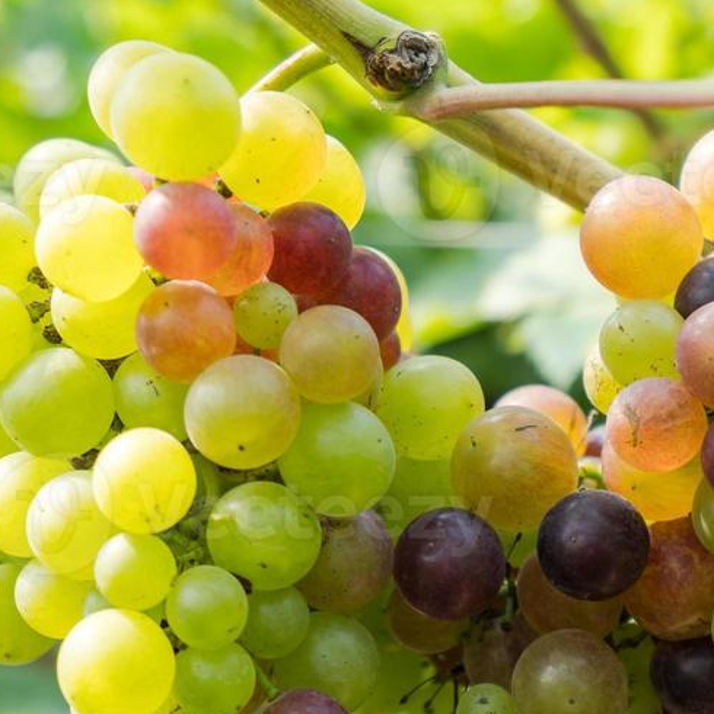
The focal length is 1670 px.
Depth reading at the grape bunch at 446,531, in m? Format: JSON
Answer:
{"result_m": 0.277}
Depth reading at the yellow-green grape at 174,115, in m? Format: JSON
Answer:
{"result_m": 0.266}
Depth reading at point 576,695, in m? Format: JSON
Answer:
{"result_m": 0.271}
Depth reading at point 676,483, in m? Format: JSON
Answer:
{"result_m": 0.291}
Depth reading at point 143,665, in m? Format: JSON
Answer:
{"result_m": 0.272}
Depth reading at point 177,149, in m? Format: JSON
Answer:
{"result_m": 0.268}
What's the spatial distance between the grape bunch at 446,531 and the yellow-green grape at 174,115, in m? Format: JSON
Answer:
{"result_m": 0.079}
